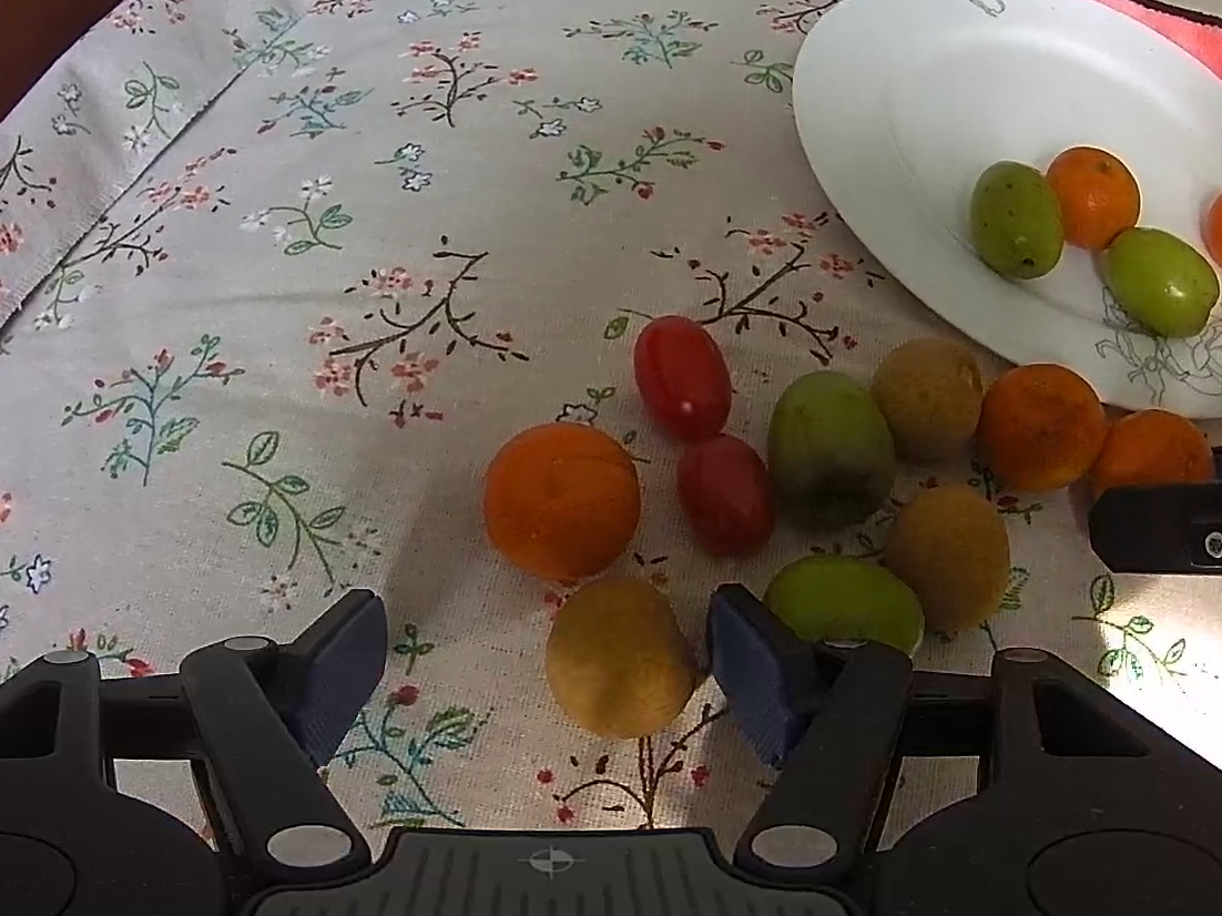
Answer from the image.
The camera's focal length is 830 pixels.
Input: Looking at the white plate @ (926, 77), would the yellow-brown fruit @ (618, 653) have to come closer to the camera or go farther from it to end up there?
Output: farther
Input: Horizontally in the image, is the yellow-brown fruit @ (618, 653) on the left or the right of the white plate @ (926, 77)?
Output: left
Input: Keeping the floral cloth @ (365, 192) where it is, which way must the yellow-brown fruit @ (618, 653) be moved to reach it, right or left?
Output: left
Input: To put the white plate @ (926, 77) at the yellow-brown fruit @ (618, 653), which way in the frame must it move? Answer with up or down.
Output: down
Input: Suppose the fingers open to 10mm. Is the yellow-brown fruit @ (618, 653) narrow enough to slip between them?
Output: no
